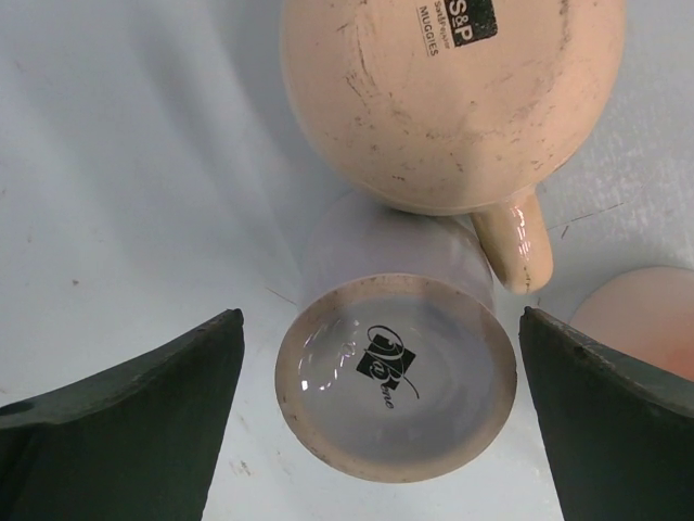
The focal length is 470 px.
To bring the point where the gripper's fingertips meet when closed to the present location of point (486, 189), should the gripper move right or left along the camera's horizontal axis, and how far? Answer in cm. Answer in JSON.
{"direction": "right", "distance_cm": 2.7}

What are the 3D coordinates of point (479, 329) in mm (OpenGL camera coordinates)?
(34, -18, -118)

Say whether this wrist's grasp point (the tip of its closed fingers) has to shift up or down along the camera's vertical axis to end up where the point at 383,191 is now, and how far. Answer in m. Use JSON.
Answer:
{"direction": "up", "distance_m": 0.039}

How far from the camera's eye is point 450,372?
0.124m

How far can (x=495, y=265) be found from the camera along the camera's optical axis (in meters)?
0.156

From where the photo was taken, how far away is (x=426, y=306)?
119 mm

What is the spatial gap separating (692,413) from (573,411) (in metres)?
0.041

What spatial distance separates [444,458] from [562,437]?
3.4 cm

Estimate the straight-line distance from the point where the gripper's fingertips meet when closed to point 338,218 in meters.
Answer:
0.055

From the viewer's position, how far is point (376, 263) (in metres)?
0.126

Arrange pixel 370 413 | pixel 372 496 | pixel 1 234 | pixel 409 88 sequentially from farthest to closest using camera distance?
1. pixel 372 496
2. pixel 1 234
3. pixel 370 413
4. pixel 409 88

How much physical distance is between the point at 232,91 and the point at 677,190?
197 millimetres

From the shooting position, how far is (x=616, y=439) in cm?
8.5

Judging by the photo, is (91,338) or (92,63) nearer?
(92,63)

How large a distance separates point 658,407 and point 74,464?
0.294 feet

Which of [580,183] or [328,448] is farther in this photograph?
[580,183]

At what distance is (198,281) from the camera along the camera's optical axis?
0.226 meters

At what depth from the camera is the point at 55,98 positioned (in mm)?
206

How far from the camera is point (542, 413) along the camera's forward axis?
125mm

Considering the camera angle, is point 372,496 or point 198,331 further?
point 372,496

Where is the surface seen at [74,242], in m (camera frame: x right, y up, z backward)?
(-0.125, 0.008, -0.226)

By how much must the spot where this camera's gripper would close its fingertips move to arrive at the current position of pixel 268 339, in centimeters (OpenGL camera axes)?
(-4.9, -1.9, -8.4)

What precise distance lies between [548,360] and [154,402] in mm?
95

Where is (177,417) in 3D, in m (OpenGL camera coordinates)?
(-0.036, -0.033, -0.103)

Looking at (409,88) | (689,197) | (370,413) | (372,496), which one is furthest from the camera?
(372,496)

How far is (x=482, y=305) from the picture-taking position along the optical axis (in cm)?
11.6

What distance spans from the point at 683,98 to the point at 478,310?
0.488ft
